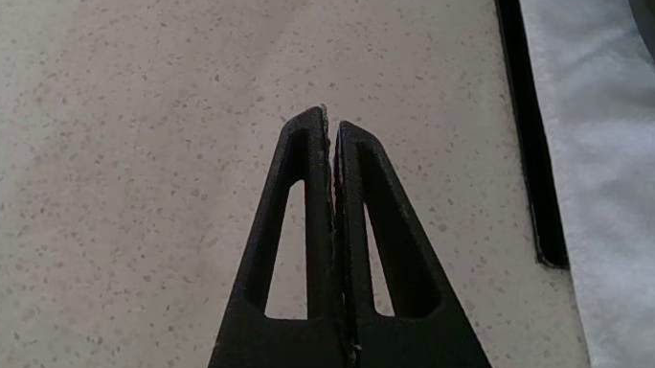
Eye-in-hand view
Q1. Tell me the distance between the camera and the black strip at (516,75). Give it in meters. Tell me briefly.
A1. Somewhere near 0.373 meters.

Q2. What's the depth of the surface at (49,326) in this frame in meters? Tell me briefly.
A2. Around 0.274 meters.

Q3. Where along the depth axis is the surface at (489,16), counting from the camera in meters? Tell me briefly.
A3. Somewhere near 0.400 meters.

